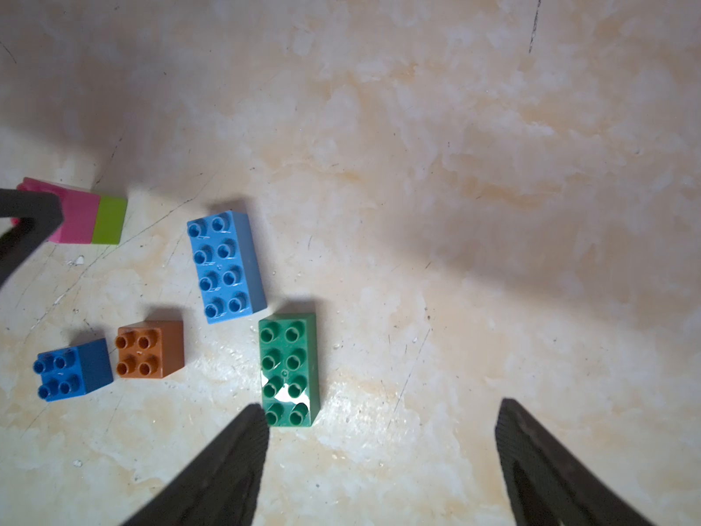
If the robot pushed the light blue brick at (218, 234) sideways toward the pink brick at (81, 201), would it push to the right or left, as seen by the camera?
Left.

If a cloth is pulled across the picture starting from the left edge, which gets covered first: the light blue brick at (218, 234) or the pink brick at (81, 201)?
The pink brick.

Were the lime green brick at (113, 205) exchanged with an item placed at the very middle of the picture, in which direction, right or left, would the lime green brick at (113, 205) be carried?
Right.

